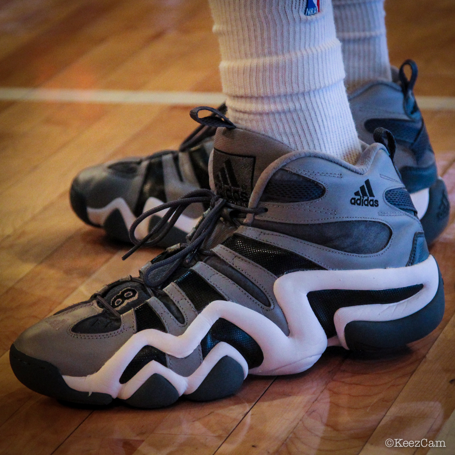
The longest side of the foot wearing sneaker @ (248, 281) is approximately 0.307 m.
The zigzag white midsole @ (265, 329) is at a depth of 0.700 m.
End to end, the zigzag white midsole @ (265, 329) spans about 0.274 m.
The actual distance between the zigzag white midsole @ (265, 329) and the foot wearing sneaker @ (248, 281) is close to 0.036 m.
